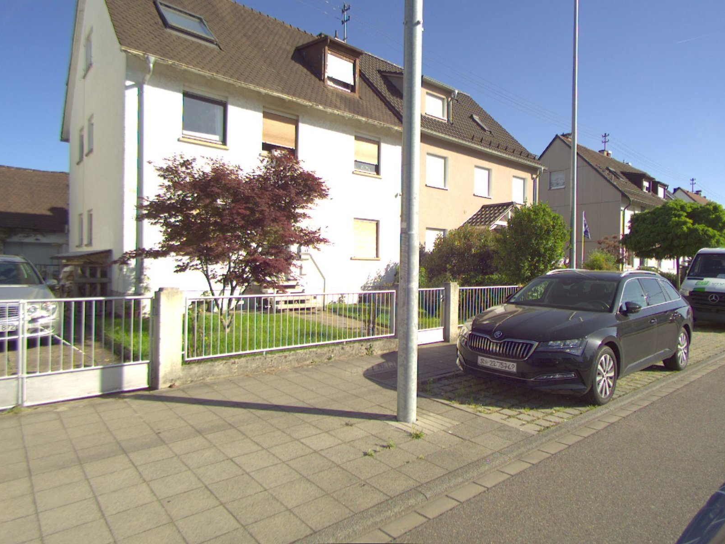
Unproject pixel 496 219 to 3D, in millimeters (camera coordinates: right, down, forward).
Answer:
(5141, -1920, 17076)

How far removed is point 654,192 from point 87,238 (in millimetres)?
36637

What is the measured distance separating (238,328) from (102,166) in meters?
7.20

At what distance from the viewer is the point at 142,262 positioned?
34.8ft

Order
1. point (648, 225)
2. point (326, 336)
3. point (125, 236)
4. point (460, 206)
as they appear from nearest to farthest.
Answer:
point (326, 336) < point (125, 236) < point (460, 206) < point (648, 225)

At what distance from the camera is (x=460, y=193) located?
1797cm

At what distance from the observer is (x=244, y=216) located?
7890mm

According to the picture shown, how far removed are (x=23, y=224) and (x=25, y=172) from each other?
379 centimetres

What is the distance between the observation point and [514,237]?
11148 mm

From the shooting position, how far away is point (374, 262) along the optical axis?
15.4 metres

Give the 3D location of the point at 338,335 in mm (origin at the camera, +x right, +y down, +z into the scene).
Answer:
(-388, 977, 7249)

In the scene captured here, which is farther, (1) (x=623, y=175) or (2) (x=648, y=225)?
(1) (x=623, y=175)

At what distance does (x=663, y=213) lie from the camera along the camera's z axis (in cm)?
2085

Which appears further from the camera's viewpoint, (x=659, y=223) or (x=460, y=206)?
(x=659, y=223)

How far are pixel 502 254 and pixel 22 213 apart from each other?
21691 mm

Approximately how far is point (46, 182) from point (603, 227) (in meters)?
32.9

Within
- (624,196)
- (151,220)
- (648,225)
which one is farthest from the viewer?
(624,196)

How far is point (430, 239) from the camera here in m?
17.1

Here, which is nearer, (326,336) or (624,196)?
(326,336)

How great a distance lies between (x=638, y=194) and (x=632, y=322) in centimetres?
2875

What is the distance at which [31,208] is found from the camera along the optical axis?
2152cm

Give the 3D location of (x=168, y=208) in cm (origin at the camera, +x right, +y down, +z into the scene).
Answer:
(-334, -105, 782)

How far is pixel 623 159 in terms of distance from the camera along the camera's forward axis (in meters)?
38.6
